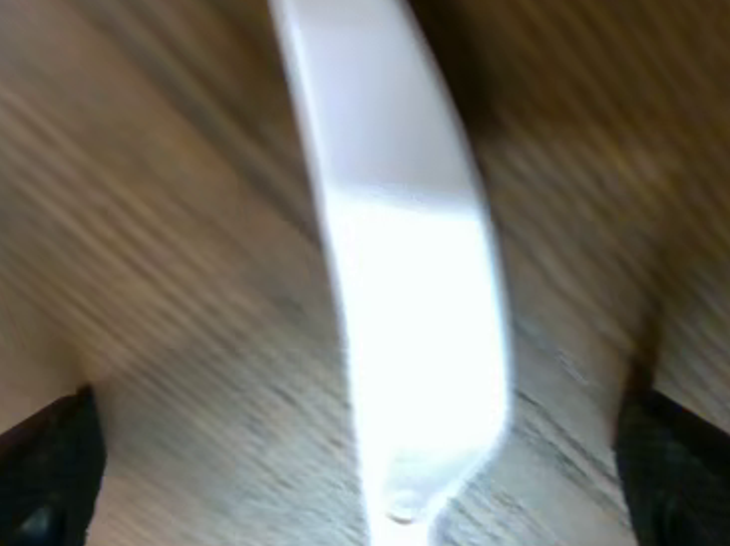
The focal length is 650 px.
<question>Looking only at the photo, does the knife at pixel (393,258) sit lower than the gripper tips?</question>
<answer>No.</answer>
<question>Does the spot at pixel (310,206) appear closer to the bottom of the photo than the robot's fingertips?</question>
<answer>No.</answer>
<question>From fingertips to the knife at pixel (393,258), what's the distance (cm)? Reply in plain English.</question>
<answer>Straight-line range from the fingertips to the knife at pixel (393,258): 2.9 cm.</answer>
